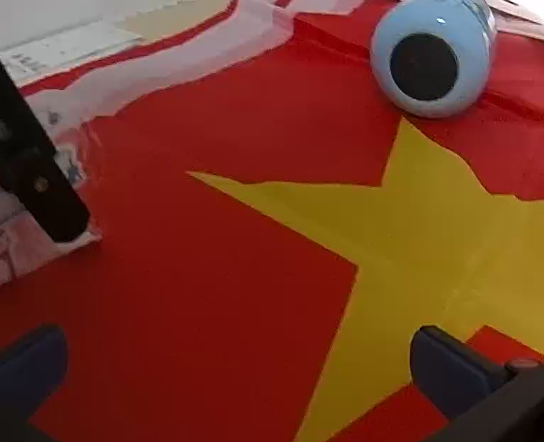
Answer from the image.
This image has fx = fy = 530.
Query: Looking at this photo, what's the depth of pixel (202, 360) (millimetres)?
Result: The depth is 176 millimetres.
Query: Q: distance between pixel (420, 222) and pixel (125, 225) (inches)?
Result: Close to 5.4 inches.
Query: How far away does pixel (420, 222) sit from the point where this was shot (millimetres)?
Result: Close to 246 millimetres.
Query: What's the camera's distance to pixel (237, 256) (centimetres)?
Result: 22.0 centimetres, roughly.
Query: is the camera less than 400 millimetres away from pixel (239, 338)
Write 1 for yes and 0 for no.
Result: 1
